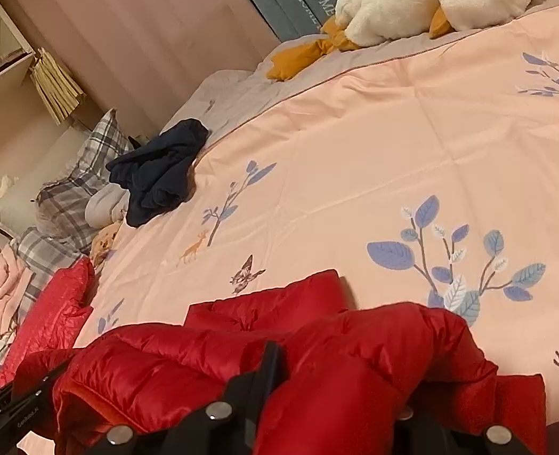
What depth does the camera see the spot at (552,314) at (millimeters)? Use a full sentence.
In this image, the depth of the spot at (552,314) is roughly 156 mm.
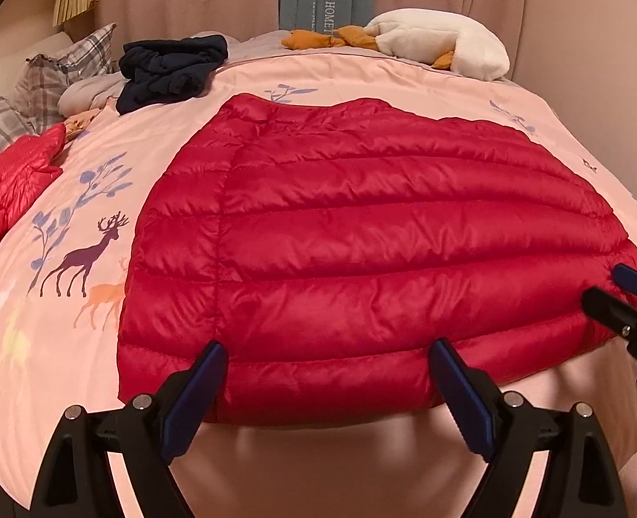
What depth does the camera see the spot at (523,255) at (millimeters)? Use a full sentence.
In this image, the depth of the spot at (523,255) is roughly 116 mm.
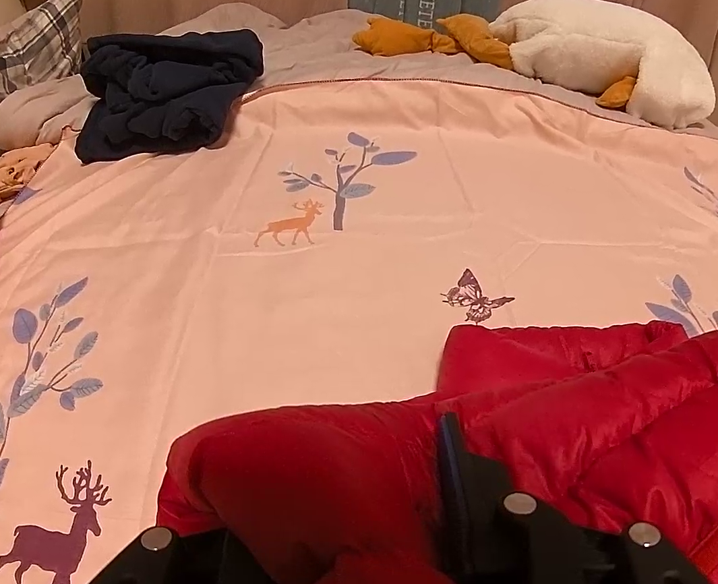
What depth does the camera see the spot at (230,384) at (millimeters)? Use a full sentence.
In this image, the depth of the spot at (230,384) is roughly 259 mm.
